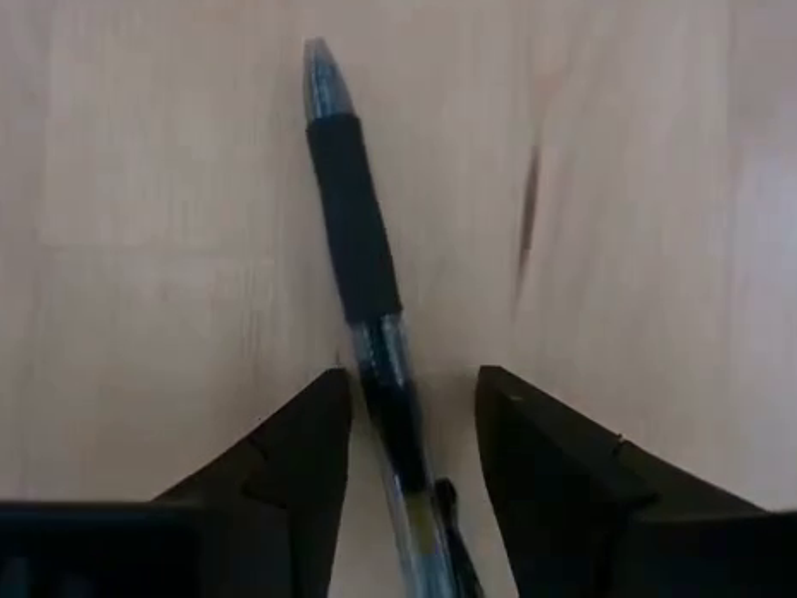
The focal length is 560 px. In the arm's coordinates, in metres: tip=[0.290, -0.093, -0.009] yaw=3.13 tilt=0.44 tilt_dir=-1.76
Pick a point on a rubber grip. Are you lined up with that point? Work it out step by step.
Rubber grip: at (364, 271)
Going straight down, the gripper lands at: (398, 392)
Error right in the picture ~ -0.008 m
Error up in the picture ~ 0.023 m
Picture right, in the arm's axes = (cos(yaw), sin(yaw)) = (cos(3.13), sin(3.13)) = (-1.000, 0.012)
Picture up, in the arm's axes = (-sin(yaw), cos(yaw)) = (-0.012, -1.000)
Move = error right * picture right + error up * picture up = -0.008 * (-1.000, 0.012) + 0.023 * (-0.012, -1.000) = (0.008, -0.023) m
Goal = tip + move = (0.290, -0.093) + (0.008, -0.023) = (0.298, -0.116) m
Length of the move = sqrt(0.008**2 + (-0.023)**2) = 0.024 m
Lined up (within 0.02 m)? 0.024 >= 0.02, so no
